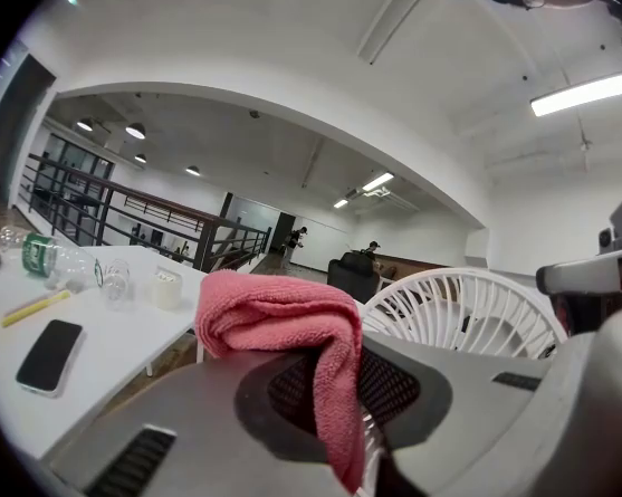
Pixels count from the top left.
Question: is the spot at pixel [367, 163] nearer to camera compared to the spot at pixel [328, 118]
Answer: No.

Question: More than 0.58 m between the camera and the spot at pixel [356, 103]?
Answer: Yes.

Question: which is nearer, the spot at pixel [220, 193] or the spot at pixel [270, 118]
Answer: The spot at pixel [270, 118], it seems.

Question: Camera-to-spot at pixel [194, 198] range? Report lengths in m.
Answer: It's roughly 4.96 m from the lens.

